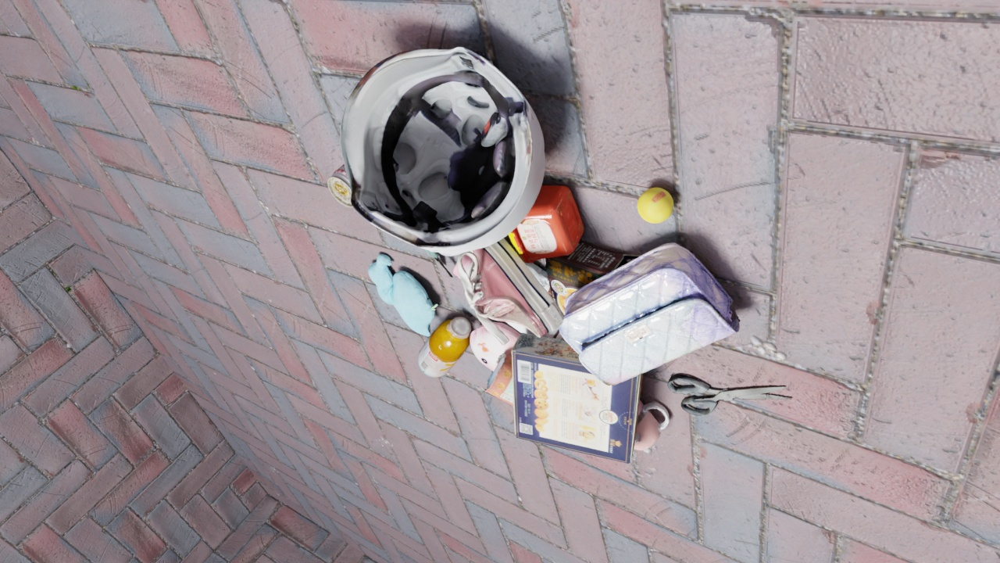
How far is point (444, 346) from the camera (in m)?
1.262
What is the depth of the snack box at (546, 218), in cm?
91.1
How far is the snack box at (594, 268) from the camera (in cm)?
96.1
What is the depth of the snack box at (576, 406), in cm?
104.6
